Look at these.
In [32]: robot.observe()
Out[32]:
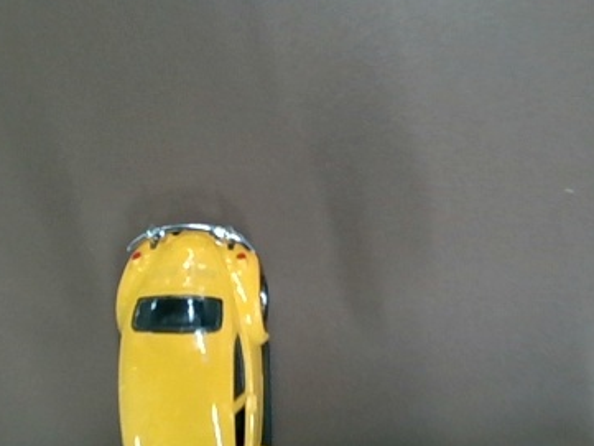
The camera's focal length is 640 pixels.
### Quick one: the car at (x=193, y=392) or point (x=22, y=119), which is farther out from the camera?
point (x=22, y=119)

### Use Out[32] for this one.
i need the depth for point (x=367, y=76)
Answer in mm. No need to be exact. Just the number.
205

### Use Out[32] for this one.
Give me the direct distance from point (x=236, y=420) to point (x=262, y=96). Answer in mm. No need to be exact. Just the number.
102

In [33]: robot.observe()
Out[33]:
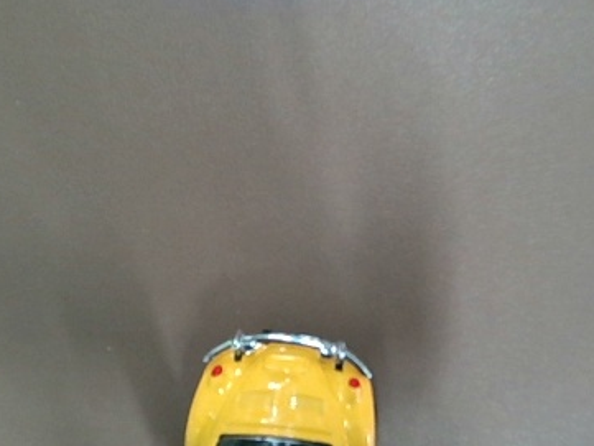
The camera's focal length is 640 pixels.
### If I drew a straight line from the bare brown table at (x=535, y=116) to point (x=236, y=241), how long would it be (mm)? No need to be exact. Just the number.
82

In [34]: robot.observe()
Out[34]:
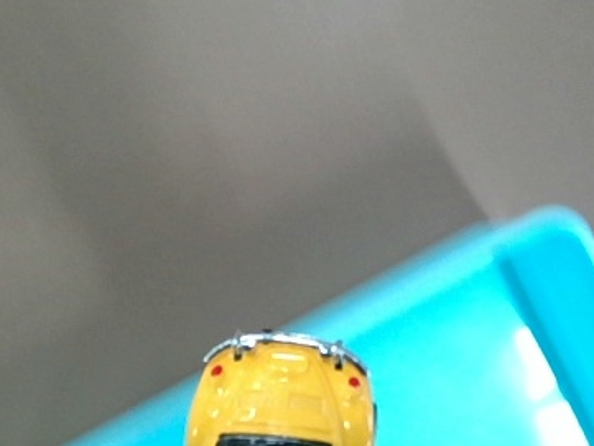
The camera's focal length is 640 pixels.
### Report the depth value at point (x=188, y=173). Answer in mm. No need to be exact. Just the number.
328

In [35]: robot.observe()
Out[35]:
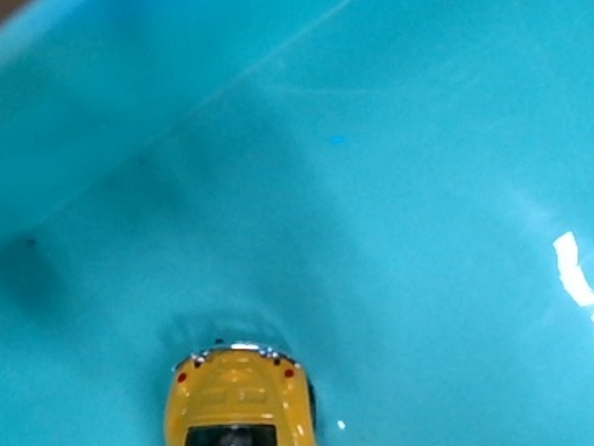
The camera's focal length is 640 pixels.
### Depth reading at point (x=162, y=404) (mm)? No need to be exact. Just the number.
213

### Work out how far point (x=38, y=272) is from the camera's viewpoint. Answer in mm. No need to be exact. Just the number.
208

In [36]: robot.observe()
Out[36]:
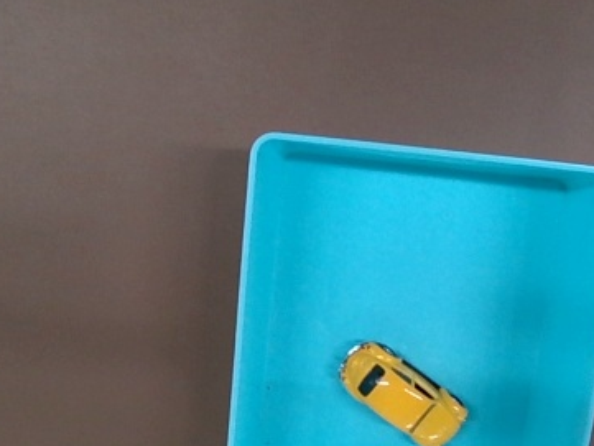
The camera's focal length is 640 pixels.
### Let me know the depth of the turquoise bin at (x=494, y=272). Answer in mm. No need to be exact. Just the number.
500

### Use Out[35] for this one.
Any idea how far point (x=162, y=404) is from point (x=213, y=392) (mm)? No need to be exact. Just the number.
38

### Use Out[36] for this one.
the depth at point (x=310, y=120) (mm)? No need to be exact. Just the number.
503

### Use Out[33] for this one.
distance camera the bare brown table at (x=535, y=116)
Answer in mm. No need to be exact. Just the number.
158

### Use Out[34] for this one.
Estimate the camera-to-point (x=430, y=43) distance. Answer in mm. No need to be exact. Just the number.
321

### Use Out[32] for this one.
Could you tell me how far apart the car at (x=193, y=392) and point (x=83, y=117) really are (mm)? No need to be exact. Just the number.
96

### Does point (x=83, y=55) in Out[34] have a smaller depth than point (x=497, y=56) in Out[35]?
no

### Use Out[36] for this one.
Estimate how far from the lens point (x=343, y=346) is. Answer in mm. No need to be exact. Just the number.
516

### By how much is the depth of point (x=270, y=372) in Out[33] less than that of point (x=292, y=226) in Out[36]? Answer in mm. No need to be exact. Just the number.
363

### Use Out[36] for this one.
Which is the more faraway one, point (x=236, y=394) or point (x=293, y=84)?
point (x=293, y=84)

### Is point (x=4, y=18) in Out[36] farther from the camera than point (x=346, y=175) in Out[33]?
yes

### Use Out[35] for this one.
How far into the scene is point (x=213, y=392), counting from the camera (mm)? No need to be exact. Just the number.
183

